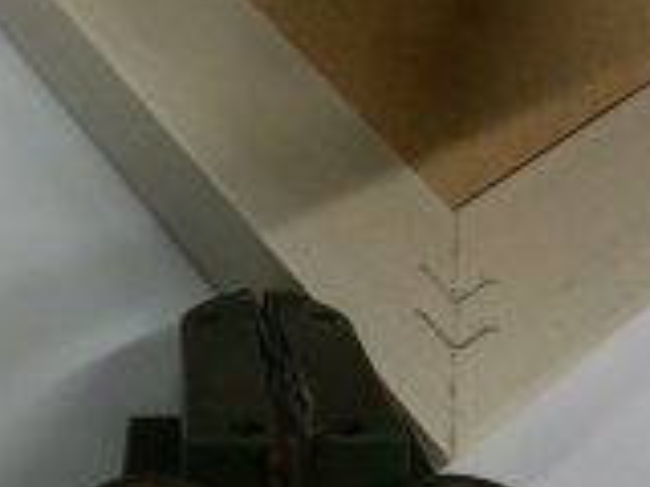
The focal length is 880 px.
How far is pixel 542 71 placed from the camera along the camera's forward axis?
15.1cm

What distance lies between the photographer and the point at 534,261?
116mm

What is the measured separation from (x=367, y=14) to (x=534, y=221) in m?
0.05

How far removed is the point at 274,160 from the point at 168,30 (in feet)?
0.08

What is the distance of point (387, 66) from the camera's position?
142mm

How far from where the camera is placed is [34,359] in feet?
0.38

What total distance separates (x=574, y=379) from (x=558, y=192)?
0.083 ft

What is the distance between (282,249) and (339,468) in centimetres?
3.3

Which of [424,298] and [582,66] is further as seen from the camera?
[582,66]

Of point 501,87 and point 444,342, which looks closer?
point 444,342

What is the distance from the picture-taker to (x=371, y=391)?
8.4 centimetres

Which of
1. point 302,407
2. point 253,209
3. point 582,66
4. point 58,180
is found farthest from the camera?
point 582,66

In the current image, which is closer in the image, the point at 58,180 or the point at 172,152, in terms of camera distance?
the point at 172,152

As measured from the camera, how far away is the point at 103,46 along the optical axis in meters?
0.11

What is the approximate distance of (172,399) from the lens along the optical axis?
0.10 metres

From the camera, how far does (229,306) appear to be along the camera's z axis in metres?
0.10

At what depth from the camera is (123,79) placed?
0.11 m

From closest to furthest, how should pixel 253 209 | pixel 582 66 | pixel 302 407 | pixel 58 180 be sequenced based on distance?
pixel 302 407 → pixel 253 209 → pixel 58 180 → pixel 582 66

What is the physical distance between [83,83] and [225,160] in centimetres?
2.9

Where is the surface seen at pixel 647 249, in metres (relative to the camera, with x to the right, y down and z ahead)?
(0.042, 0.001, 0.126)

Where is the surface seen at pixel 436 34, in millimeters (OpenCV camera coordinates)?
(17, -33, 150)

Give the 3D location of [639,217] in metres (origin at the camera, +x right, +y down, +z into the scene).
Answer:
(0.041, -0.003, 0.127)

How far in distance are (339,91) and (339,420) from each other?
0.226 ft
